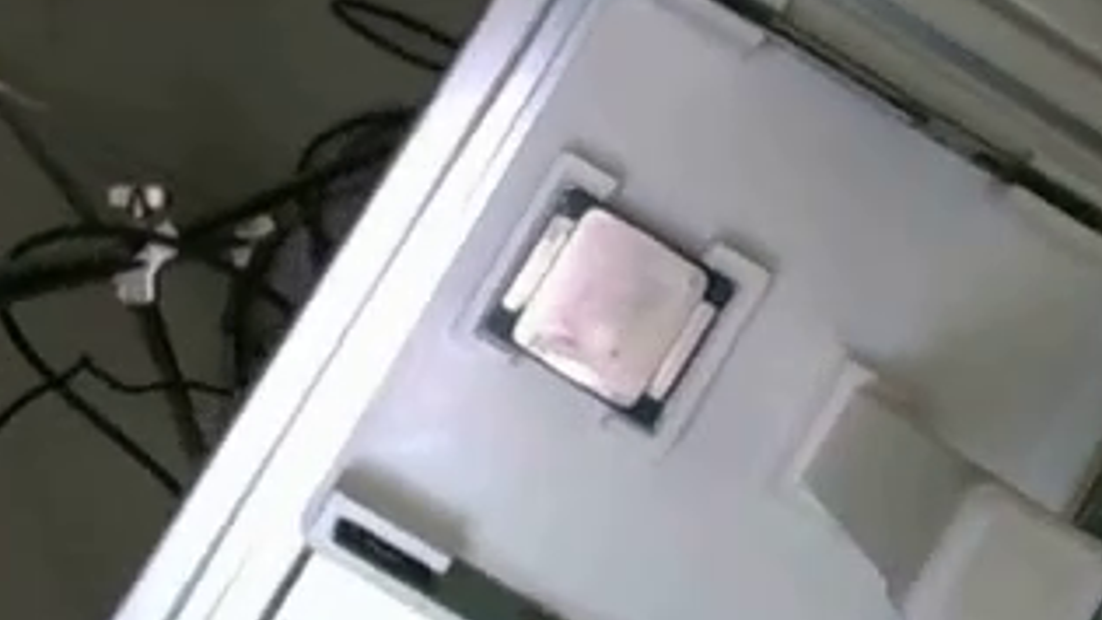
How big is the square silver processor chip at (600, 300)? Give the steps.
Physical size ≈ 4.9 cm
Endpoints: (528, 257), (689, 355)
Size in the image = sqrt((689 - 528)^2 + (355 - 257)^2) = 188 px
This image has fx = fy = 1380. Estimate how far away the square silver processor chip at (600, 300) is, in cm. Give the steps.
Distance = focal length * physical size / size in the image = 1380 * 4.9 / 188 = 36.0 cm
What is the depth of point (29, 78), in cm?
122.9
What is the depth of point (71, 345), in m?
1.219
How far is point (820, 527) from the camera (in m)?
0.373
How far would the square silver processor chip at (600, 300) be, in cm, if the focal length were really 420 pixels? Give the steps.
Distance = focal length * physical size / size in the image = 420 * 4.9 / 188 = 10.9 cm
